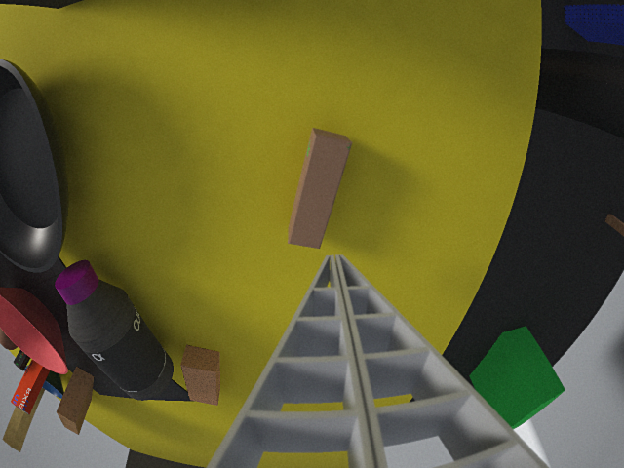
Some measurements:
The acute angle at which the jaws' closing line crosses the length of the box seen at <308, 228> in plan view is 75°.
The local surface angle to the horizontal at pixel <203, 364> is 89°.
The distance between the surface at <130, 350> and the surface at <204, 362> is 6.7 cm.
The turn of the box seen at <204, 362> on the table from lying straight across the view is 76°.
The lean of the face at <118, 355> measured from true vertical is 47°.
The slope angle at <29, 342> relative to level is 51°.
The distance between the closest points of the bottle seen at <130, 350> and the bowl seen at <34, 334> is 7.5 cm.
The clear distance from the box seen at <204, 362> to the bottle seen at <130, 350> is 0.8 cm.
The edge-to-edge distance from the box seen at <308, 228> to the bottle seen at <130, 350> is 11.9 cm.
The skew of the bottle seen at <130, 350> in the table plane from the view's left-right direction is 85°.
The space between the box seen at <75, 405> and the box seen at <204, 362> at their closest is 18.2 cm.
